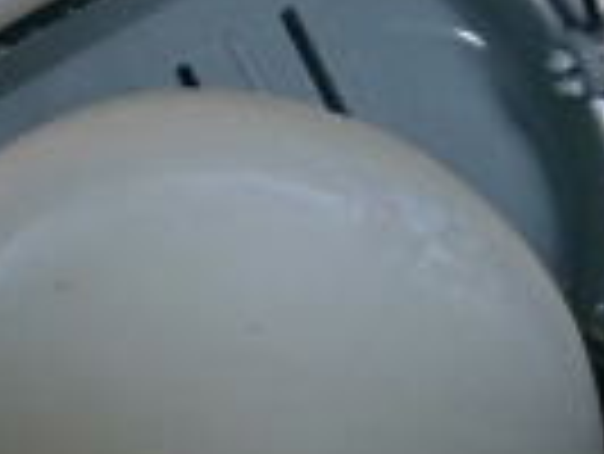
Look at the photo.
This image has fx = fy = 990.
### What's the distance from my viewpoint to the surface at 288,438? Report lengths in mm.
roughly 76 mm

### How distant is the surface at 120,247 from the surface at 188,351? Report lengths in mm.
roughly 9 mm

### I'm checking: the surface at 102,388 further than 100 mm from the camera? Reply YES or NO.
NO

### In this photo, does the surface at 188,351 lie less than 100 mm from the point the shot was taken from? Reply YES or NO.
YES

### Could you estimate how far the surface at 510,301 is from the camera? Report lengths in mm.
roughly 81 mm

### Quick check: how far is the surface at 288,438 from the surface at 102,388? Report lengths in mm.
roughly 15 mm

